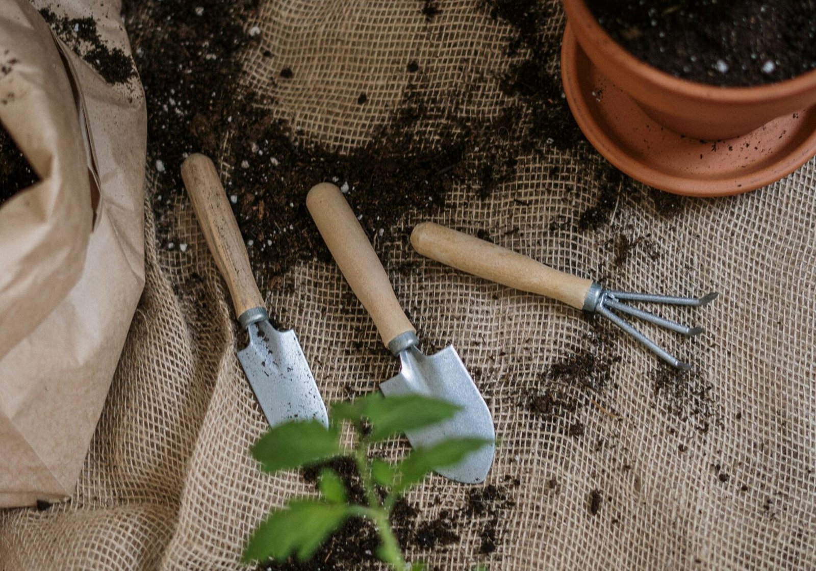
Depth of the metal rake tine seen at (663, 297) from the viewer? Report lengths in centimetres. -> 72.3
Is the green leaf seen at (295, 530) nearer to the camera than the metal trowel blade seen at (455, 391), or the other way round? -> green leaf
Work out how far the wooden tool handle seen at (497, 264) is from the camera's viewpoint. Report lengths in centimetres. -> 72.3
Quick one: how much further out is pixel (683, 345) than pixel (47, 145)? Report lengths in centimetres. -> 10.1
What's the depth of pixel (213, 459) in this frame? Report lengths in centimetres. -> 71.9
From this vantage point, how far off is pixel (366, 129)? Report lengths in centimetres. -> 78.2
